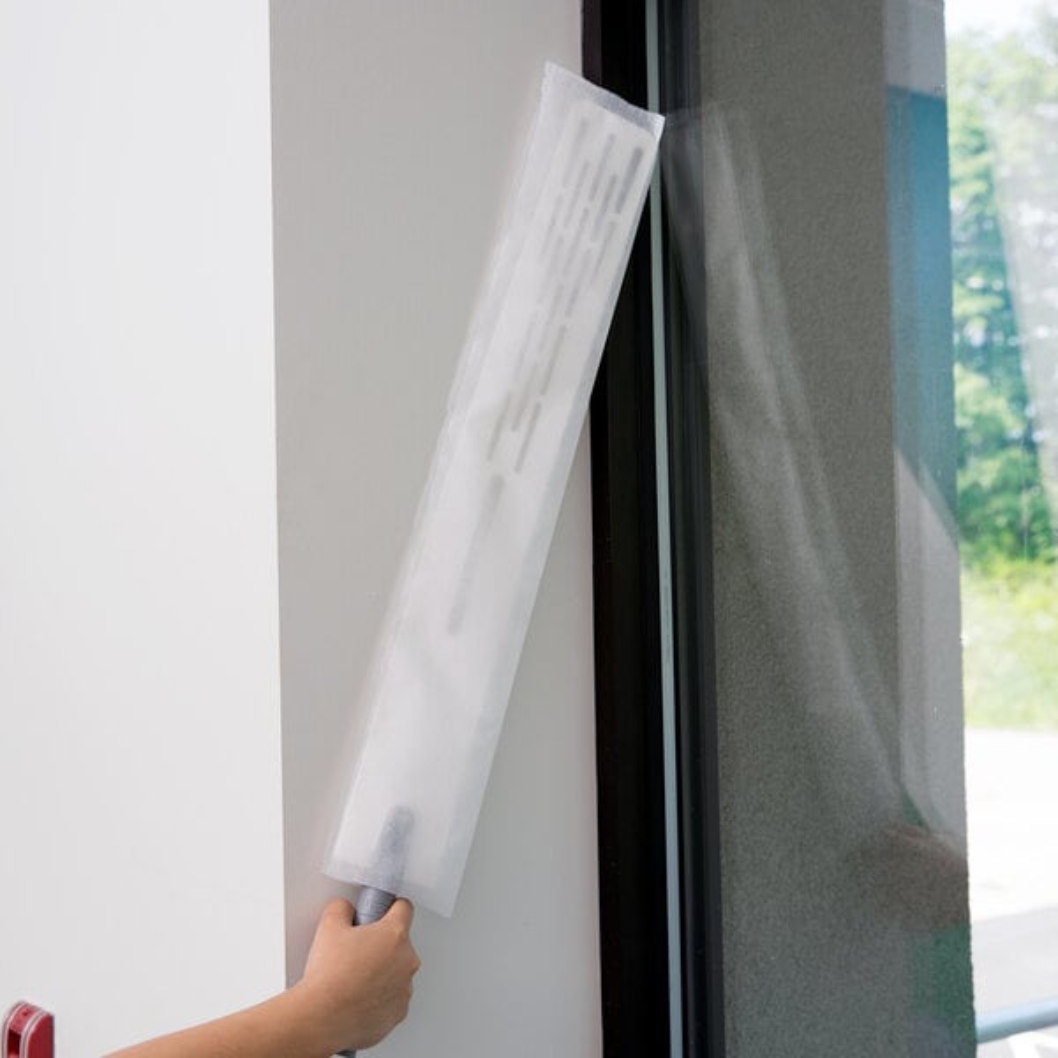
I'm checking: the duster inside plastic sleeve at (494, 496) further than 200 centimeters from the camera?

No.

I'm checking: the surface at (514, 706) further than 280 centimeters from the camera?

No.

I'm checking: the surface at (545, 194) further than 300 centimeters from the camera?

No.

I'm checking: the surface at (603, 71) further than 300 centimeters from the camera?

No.

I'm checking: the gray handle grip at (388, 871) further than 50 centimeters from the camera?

Yes.

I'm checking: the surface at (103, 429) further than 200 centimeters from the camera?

No.

